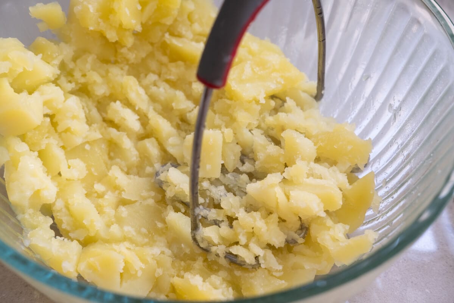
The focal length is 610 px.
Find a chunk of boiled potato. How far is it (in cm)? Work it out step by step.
Pixel: (261, 77)
Edges: (225, 86), (297, 69)
Span in the image = √((297 - 225)² + (86 - 69)²) = 74 px
Physical span ≈ 4.0 cm
Distance = focal length · physical span / span in the image = 610 · 4.0 / 74 = 33.0 cm
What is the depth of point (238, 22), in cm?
23.0
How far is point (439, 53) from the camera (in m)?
0.314
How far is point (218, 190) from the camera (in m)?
0.305
